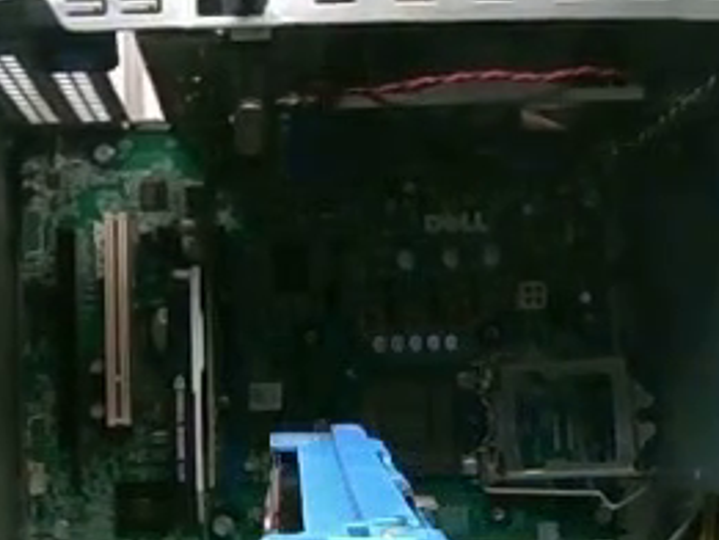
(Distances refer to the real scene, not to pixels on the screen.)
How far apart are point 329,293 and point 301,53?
0.466ft

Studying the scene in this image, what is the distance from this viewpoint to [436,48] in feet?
1.062

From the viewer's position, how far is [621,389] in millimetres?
434

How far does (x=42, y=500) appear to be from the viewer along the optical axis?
17.04 inches

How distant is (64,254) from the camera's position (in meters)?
0.440

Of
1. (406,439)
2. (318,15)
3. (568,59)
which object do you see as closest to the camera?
(318,15)

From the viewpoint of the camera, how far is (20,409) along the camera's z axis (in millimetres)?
437

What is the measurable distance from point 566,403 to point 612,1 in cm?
18.7

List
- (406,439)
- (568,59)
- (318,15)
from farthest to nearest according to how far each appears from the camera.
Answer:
(406,439)
(568,59)
(318,15)

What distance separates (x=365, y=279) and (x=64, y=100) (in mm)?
139

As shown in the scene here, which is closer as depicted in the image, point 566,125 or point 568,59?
point 568,59

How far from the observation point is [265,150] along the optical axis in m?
0.446

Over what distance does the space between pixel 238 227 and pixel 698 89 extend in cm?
18.4

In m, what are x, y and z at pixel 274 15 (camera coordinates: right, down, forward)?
(-0.024, -0.069, 0.306)

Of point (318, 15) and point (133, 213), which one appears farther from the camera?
point (133, 213)

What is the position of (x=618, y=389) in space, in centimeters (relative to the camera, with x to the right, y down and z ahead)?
(10.1, 4.8, 43.4)

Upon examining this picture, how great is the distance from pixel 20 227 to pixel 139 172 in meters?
0.055

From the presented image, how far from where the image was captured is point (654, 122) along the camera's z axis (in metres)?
0.431

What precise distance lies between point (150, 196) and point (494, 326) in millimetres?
152

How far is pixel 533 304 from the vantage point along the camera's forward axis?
1.481 ft

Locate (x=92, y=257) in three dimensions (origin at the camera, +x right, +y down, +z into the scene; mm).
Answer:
(-111, -5, 448)

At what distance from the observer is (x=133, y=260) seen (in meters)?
0.446
